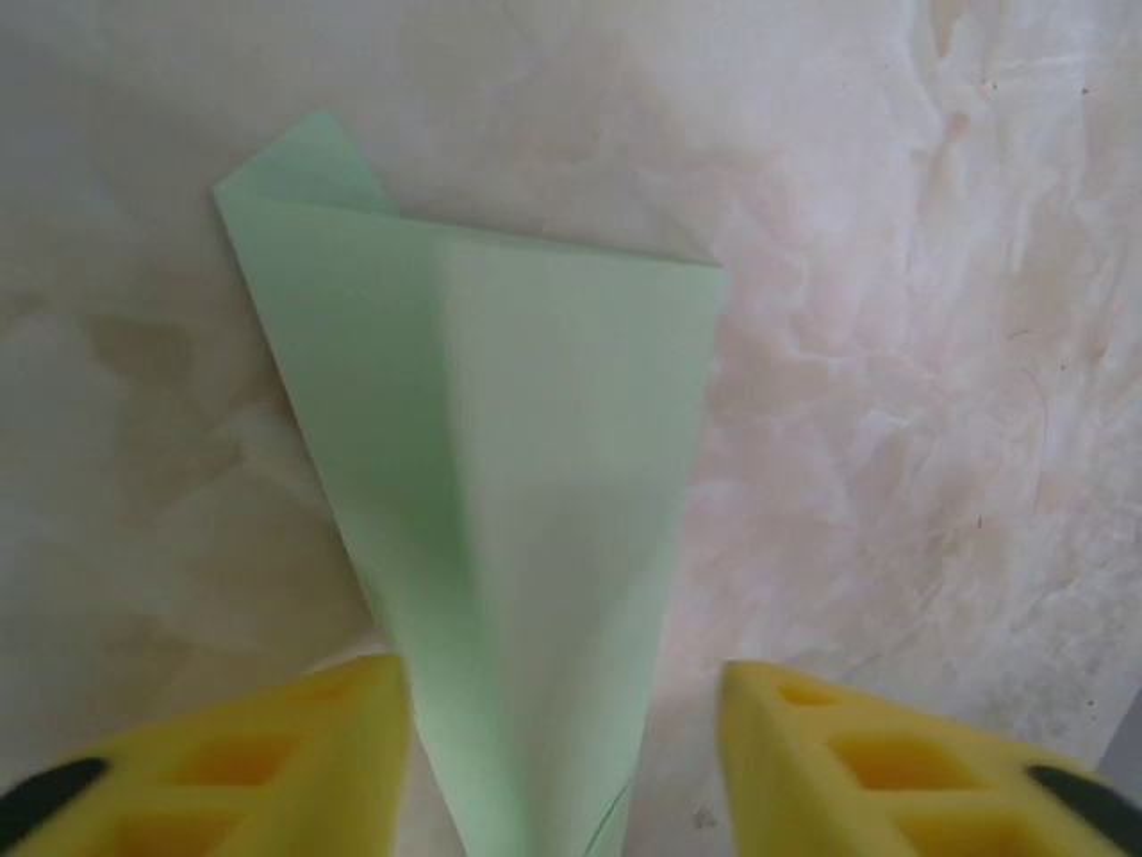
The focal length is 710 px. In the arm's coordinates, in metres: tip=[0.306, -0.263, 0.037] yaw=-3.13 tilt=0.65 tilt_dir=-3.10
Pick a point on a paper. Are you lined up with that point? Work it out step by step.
Paper: pixel (493, 388)
Where the gripper would land, going straight down: (522, 648)
Gap right in the image ≈ -0.004 m
Gap up in the image ≈ 0.040 m
Image right, in the arm's axes = (cos(yaw), sin(yaw)) = (cos(-3.13), sin(-3.13)) = (-1.000, -0.012)
Image up, in the arm's axes = (-sin(yaw), cos(yaw)) = (0.012, -1.000)
Move = gap right × image right + gap up × image up = -0.004 × (-1.000, -0.012) + 0.040 × (0.012, -1.000) = (0.004, -0.040) m
New position = tip + move = (0.306, -0.263) + (0.004, -0.040) = (0.310, -0.303) m
Distance to move = √(0.004² + (-0.040)²) = 0.040 m
Lined up (within 0.02 m)? 0.040 ≥ 0.02, so no
